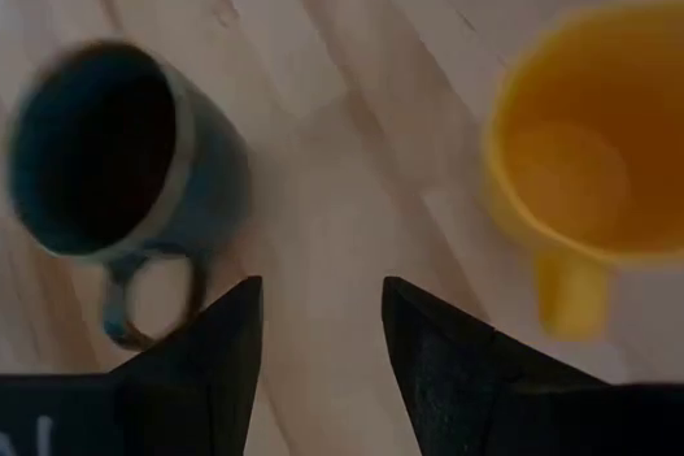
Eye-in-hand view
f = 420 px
lateral move to align with the handle at (573,278) = right by 0.087 metres
lateral correction for the blue mug at (129,170) = left by 0.109 metres
gripper tip distance to the orange mug at (596,137) = 0.188 metres
